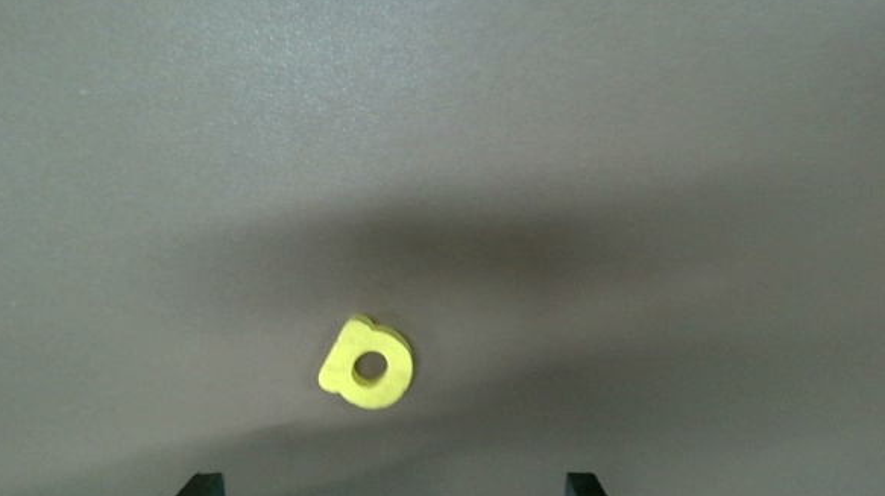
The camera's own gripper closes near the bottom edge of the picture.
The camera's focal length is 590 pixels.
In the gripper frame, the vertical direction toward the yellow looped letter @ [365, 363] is up.
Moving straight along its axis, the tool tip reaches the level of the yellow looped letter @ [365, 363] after 0.8 in.
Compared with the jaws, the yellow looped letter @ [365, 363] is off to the left.
